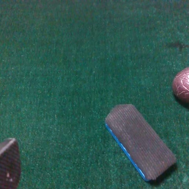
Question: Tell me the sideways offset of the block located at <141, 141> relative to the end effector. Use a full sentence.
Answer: To line the gripper up with the block located at <141, 141>, it needs to move 0.057 m right.

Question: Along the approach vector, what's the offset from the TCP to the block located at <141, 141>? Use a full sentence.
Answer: The forward distance from the fingertips along the gripper's axis to the block located at <141, 141> is 0.187 m.

